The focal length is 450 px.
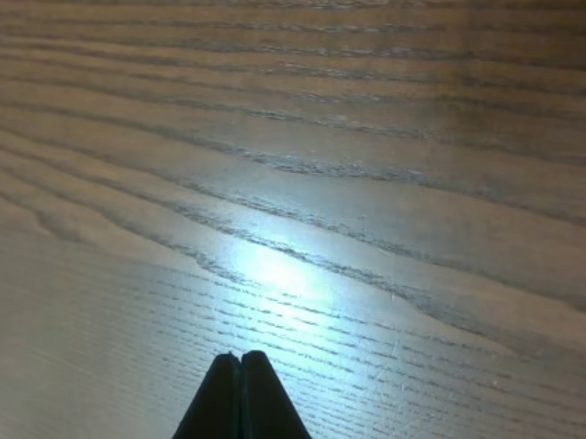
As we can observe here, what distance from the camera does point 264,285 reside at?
0.179 meters

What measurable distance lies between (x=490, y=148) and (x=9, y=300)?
9.87 inches

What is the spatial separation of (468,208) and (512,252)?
1.9 centimetres

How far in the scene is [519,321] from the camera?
0.152 m

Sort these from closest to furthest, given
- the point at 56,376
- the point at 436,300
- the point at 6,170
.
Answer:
the point at 436,300 → the point at 6,170 → the point at 56,376

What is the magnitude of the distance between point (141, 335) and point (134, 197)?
0.071m

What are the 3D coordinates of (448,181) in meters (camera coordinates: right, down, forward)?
(0.047, -0.011, 0.145)

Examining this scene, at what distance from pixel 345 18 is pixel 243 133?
0.050 metres

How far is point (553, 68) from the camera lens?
128mm

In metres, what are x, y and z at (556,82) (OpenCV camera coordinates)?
(0.069, -0.036, 0.129)

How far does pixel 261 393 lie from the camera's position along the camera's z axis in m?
0.073

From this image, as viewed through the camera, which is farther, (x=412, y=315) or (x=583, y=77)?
(x=412, y=315)

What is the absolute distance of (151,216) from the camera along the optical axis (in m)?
0.187

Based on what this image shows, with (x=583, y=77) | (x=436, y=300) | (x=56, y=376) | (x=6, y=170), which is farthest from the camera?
(x=56, y=376)

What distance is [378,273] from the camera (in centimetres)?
16.2

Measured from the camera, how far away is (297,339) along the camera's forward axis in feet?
0.599

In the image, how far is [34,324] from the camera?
0.785ft

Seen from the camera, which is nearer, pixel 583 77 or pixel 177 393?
pixel 583 77

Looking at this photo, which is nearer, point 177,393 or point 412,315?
point 412,315

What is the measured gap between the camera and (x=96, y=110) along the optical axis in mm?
179

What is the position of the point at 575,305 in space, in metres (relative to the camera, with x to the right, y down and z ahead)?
(0.083, 0.026, 0.146)

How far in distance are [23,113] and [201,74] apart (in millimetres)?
96

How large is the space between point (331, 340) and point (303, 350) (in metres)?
0.013
